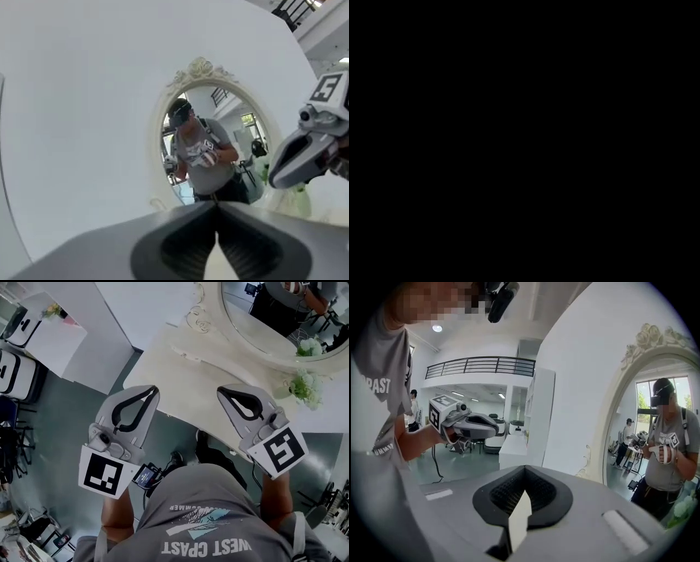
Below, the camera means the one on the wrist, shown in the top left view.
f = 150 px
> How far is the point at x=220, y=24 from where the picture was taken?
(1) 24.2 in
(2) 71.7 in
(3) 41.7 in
(1)
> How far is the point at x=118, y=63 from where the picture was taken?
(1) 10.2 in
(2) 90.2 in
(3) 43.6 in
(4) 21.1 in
(4)
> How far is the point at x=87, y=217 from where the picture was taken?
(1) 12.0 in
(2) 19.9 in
(2)
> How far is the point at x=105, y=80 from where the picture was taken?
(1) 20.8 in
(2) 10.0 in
(1)
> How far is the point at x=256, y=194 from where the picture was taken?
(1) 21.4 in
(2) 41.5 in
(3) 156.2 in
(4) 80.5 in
(1)
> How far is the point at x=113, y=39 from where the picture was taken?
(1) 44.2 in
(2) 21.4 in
(2)
